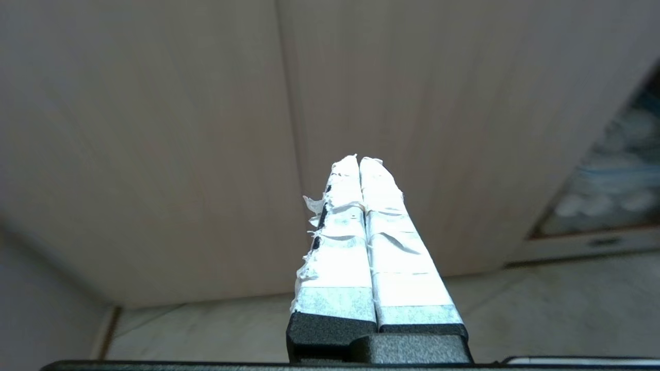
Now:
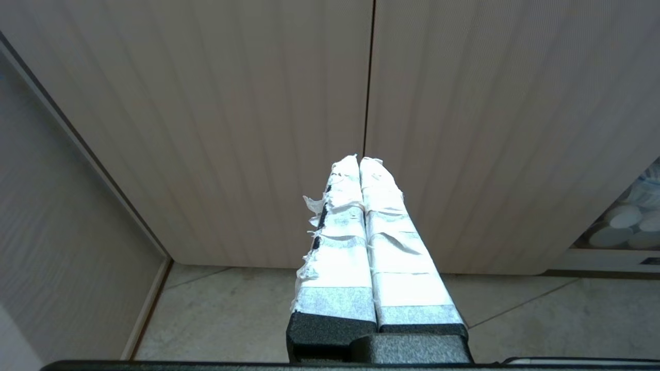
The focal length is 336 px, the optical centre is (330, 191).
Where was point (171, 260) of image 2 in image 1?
[118, 308]
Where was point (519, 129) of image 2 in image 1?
[458, 137]
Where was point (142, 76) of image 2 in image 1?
[35, 120]
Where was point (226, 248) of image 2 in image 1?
[176, 285]
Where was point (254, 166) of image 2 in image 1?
[188, 201]
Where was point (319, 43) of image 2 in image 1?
[233, 69]
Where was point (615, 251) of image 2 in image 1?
[566, 237]
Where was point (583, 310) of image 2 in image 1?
[543, 298]
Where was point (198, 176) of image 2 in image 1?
[128, 218]
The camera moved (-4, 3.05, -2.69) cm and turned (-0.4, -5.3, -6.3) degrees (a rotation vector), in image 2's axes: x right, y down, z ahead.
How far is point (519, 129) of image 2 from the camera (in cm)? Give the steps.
Same point in image 1: (458, 137)
Lens distortion: small
With the camera's turn undone = (458, 137) rotated by (0.4, 5.3, 6.3) degrees = (501, 149)
Disparity in y = 149 - 129 = 20 px
Pixels from centre = 149 - 191 = -42 px
Depth = (focal length * move down - pixels from centre * move ahead) / disparity = (336 * 3.05 - (-42) * (-2.69)) / 20 = (1024.8 - 112.98) / 20 = 911.82 / 20 = 45.6 cm
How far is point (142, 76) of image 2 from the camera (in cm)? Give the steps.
Same point in image 1: (35, 120)
Lens distortion: small
With the camera's turn undone = (35, 120) rotated by (0.4, 5.3, 6.3) degrees = (94, 94)
Disparity in x = 94 - 142 = -48 px
Pixels from centre = 94 - 330 = -236 px
Depth = (focal length * move right - pixels from centre * move ahead) / disparity = (336 * (-4) - (-236) * (-2.69)) / (-48) = (-1344 - 634.84) / (-48) = -1978.84 / (-48) = 41.2 cm
